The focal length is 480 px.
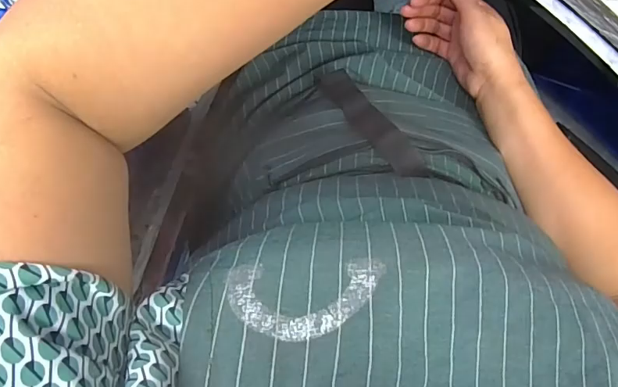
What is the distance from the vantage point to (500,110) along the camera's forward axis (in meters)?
0.367

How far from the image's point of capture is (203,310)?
0.178 metres

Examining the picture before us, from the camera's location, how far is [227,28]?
0.163 m

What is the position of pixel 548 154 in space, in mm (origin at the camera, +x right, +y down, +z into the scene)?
(184, -35, 340)

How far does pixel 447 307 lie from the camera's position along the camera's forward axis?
0.588 ft

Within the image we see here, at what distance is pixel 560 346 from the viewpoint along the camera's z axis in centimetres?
16.8

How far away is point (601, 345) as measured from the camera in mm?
166

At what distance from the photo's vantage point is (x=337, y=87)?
1.354 ft

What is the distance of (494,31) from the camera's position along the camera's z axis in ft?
1.189

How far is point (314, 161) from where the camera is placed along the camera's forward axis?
36.4 cm

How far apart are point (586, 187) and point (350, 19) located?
288 mm

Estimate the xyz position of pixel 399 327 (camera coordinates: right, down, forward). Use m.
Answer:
(0.033, 0.048, 0.167)

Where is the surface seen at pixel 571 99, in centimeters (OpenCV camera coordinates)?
(57.3, -22.6, 94.2)

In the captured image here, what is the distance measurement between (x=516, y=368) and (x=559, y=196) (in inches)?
8.25
